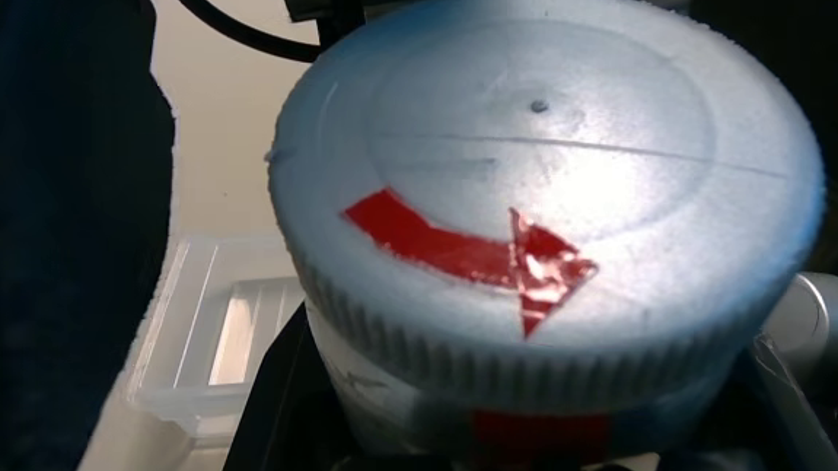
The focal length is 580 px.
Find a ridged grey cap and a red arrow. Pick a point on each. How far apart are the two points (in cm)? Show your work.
Ridged grey cap: at (592, 117), depth ≈ 6.7 cm
Red arrow: at (539, 266), depth ≈ 5.5 cm
Offset in the image plane ≈ 1.8 cm
Depth offset = 6.7 - 5.5 = 1.2 cm
Total distance = √(offset in the image plane² + depth offset²) = √(1.8² + 1.2²) = 2.2 cm
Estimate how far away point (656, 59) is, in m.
0.07
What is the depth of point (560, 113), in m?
0.07
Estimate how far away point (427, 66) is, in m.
0.07
